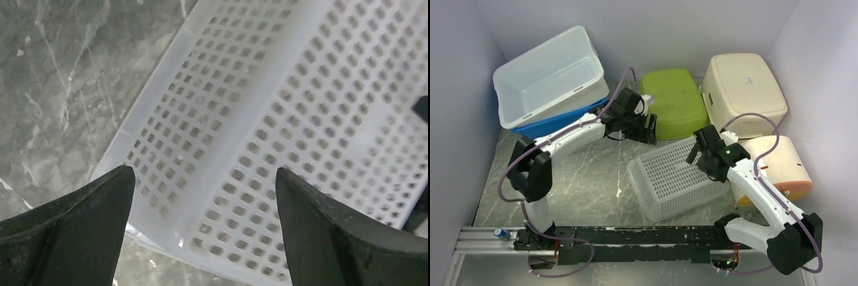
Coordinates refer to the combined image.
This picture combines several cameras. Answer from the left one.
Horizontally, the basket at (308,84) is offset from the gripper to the right.
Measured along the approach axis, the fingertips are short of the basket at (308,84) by 8 cm.
